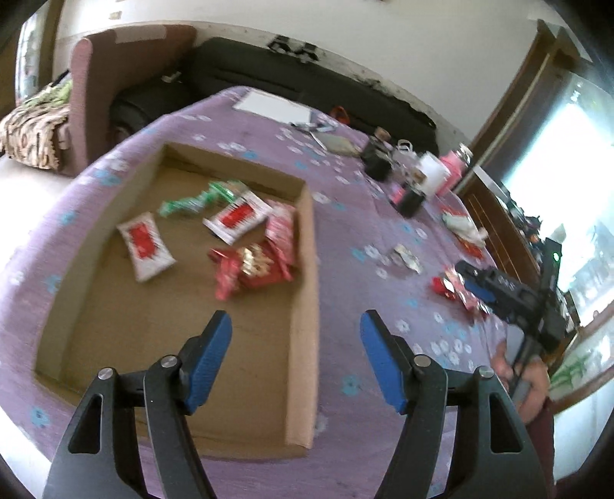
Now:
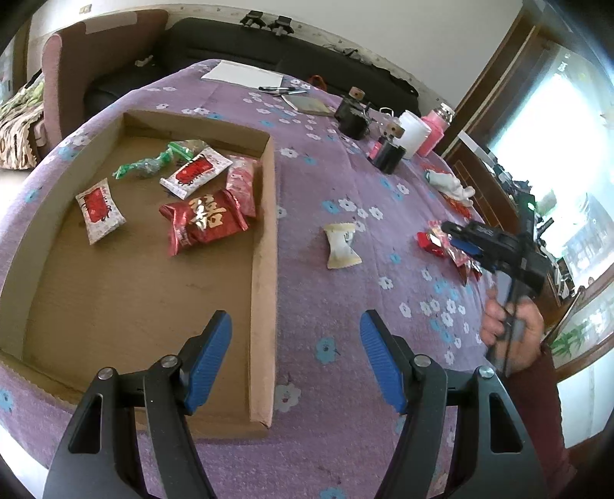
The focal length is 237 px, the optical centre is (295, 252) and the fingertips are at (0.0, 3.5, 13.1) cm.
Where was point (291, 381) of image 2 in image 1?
[320, 410]
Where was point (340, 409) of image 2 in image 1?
[360, 435]
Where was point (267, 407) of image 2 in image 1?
[305, 433]
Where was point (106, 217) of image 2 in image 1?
[153, 255]
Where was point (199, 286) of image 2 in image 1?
[245, 328]
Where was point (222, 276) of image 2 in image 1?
[265, 319]
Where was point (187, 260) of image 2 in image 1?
[234, 303]
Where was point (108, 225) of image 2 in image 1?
[156, 264]
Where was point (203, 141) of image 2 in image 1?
[244, 184]
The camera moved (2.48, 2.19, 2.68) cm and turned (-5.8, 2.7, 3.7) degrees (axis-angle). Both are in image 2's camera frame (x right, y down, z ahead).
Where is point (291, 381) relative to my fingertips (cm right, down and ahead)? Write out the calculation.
In image 1: (320, 410)
Lens distortion: too large to triangulate
Depth: about 15.6 cm
Right of the camera: about -0.3 cm
Down from the camera: about 9.5 cm
Offset = (right, down, depth) - fingertips = (-0.3, 9.5, 15.6) - (0.0, 3.5, 13.1) = (-0.3, 6.0, 2.5) cm
If I closed now, would that point be between the fingertips? no
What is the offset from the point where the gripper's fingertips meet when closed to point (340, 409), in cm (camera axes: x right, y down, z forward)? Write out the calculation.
In image 1: (360, 435)
Lens distortion: too large to triangulate
Depth: about 15.4 cm
Right of the camera: about 3.6 cm
Down from the camera: about 12.4 cm
Offset = (right, down, depth) - fingertips = (3.6, 12.4, 15.4) - (0.0, 3.5, 13.1) = (3.6, 8.9, 2.3) cm
If I closed now, would that point be between the fingertips? no
